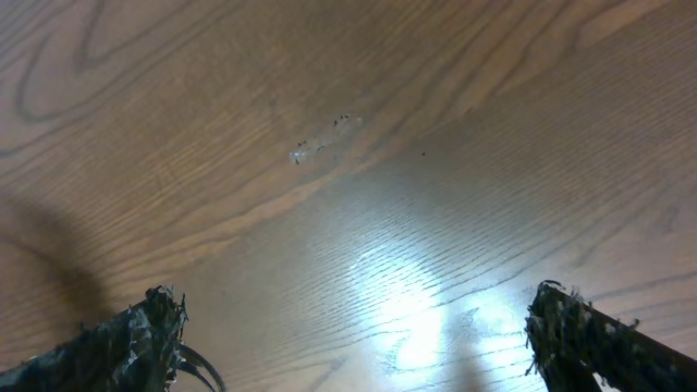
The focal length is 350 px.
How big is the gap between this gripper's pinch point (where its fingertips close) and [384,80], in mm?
266

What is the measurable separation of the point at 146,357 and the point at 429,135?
287 millimetres

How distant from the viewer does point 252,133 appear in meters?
0.355

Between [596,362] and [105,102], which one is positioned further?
[105,102]

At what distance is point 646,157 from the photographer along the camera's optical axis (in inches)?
11.75

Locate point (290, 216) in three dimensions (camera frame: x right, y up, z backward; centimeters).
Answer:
(-5.8, -2.3, -37.1)

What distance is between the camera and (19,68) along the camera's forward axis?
0.382 m

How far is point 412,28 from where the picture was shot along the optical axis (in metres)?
0.304

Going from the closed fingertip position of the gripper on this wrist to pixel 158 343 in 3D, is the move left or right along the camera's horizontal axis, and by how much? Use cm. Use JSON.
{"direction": "left", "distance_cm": 4.7}

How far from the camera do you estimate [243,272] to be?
400 mm

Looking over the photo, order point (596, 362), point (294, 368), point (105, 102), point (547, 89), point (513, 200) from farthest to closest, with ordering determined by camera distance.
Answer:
point (294, 368)
point (105, 102)
point (513, 200)
point (547, 89)
point (596, 362)

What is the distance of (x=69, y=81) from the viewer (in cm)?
37.5

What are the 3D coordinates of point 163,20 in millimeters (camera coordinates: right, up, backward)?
(-176, 169, -340)

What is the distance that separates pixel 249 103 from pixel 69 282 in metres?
0.348

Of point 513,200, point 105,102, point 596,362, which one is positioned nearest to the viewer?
point 596,362

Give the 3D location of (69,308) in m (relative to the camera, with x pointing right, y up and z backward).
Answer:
(-0.366, -0.151, -0.463)

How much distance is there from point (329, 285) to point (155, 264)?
21.3 centimetres

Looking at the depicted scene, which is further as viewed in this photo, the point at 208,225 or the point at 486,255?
the point at 208,225

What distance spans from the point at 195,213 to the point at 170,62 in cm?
15.9

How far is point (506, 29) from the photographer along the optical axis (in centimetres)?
29.2

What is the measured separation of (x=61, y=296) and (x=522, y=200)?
56.8cm

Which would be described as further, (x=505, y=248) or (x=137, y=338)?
(x=505, y=248)

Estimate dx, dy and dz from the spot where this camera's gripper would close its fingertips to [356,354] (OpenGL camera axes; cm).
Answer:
(1.3, -14.8, -30.7)

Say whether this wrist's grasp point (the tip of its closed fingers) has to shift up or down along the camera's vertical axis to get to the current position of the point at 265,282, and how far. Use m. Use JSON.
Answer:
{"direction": "down", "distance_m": 0.064}

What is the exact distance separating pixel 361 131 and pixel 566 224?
210mm

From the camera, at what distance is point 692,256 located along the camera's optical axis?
0.313 m

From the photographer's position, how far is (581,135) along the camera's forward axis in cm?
30.3
